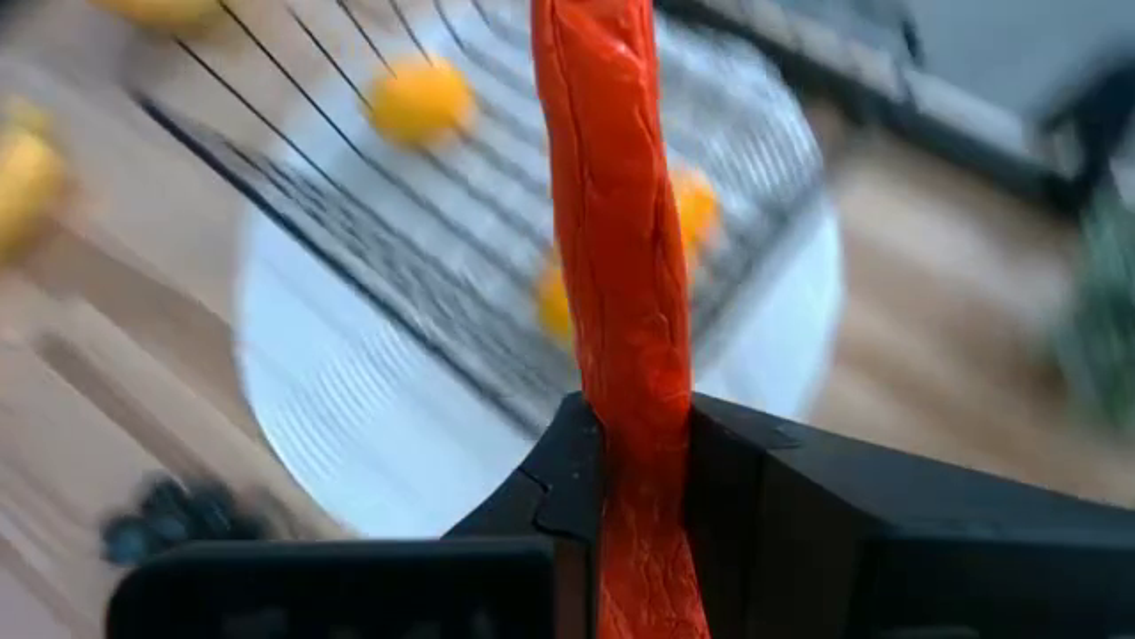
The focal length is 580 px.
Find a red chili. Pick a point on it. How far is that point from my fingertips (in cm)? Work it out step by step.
Where the fingertips would meet: pixel (634, 419), depth ≈ 10.9 cm
Red chili: pixel (610, 212), depth ≈ 8.4 cm
Ahead = object depth - fingertip depth = 8.4 - 10.9 = -2.5 cm
Right of the fingertips ≈ -0.6 cm
Down from the fingertips ≈ -3.4 cm
Total distance = √(ahead² + right² + down²) = √((-2.5)² + (-0.6)² + (-3.4)²) = 4.3 cm
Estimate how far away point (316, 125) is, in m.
0.390
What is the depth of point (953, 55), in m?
0.345
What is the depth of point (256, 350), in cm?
35.0
